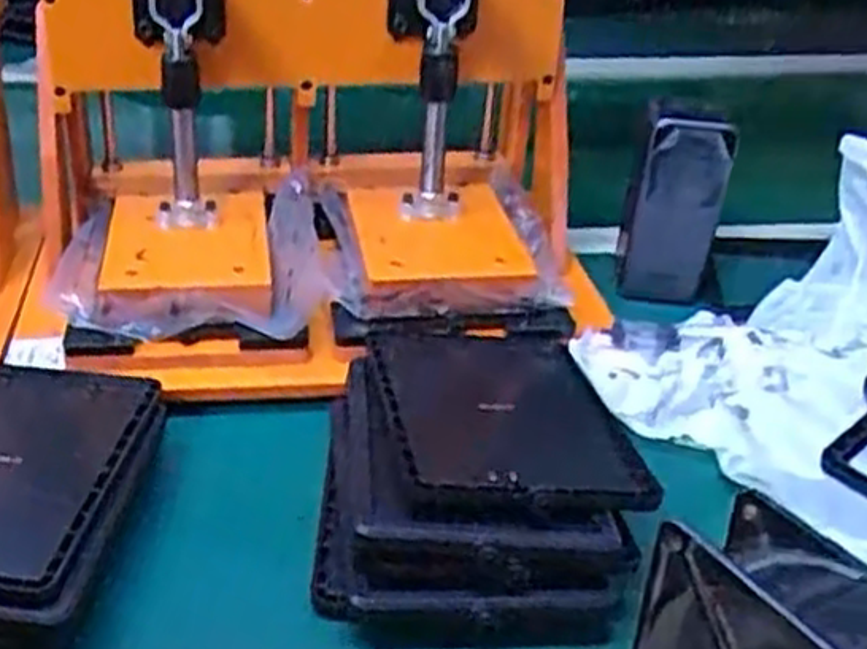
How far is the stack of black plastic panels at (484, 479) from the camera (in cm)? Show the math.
Opposite edges: (322, 486), (661, 486)
Real span ≈ 17.5 cm
Span in pixels = 661 - 322 = 339 px
Focal length ≈ 1050 px
Distance = focal length × real span / span in pixels = 1050 × 17.5 / 339 = 54.2 cm
